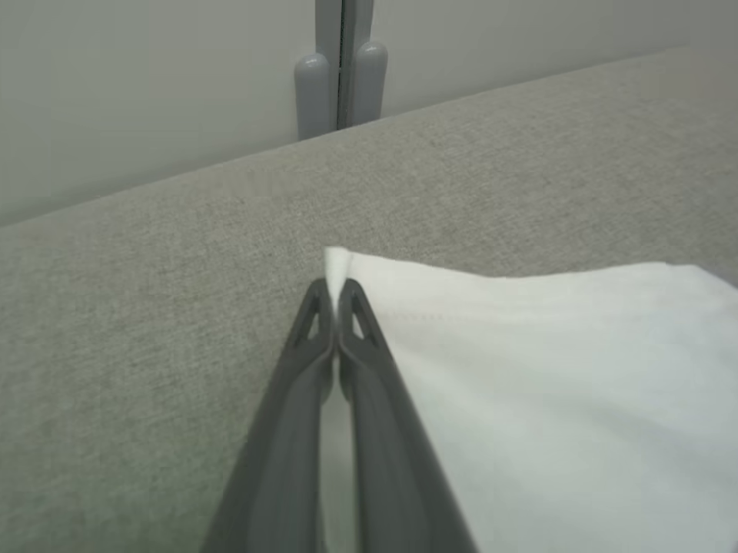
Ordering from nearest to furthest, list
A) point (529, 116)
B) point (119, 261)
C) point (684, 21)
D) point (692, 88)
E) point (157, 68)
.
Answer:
point (119, 261) < point (529, 116) < point (692, 88) < point (157, 68) < point (684, 21)

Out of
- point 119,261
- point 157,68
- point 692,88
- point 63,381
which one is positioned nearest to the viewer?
point 63,381

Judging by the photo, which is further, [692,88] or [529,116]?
[692,88]

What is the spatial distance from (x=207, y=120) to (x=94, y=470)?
15.10 inches

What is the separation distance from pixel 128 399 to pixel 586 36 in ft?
2.074

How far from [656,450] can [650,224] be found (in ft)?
0.265

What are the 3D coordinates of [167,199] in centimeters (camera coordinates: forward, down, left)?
(14.7, -3.1, 8.1)

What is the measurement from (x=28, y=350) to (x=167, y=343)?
0.044 metres

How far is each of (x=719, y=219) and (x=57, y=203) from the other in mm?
544

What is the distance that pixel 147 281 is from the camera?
0.404 ft

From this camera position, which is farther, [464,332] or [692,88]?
[692,88]

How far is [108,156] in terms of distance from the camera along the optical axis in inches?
14.80

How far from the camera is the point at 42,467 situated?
9.1cm

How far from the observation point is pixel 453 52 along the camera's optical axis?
44.3 cm

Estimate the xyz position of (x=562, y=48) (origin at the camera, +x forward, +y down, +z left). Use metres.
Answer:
(0.496, -0.302, -0.255)

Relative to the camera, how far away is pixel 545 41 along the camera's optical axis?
0.477 metres

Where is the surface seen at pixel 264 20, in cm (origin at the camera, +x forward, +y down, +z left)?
(32.6, -23.2, 9.5)

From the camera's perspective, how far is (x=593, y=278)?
0.440 ft

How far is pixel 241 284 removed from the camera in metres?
0.123

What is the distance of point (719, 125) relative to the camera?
0.604 feet

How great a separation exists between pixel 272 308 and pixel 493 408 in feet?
0.237

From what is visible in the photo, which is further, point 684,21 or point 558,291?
point 684,21

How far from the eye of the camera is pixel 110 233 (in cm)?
13.5
